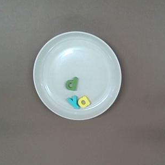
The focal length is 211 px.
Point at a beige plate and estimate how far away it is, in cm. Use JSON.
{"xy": [58, 61], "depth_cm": 48.0}
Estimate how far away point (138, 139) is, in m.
0.535
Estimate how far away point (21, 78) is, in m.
0.500
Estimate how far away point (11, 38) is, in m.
0.473
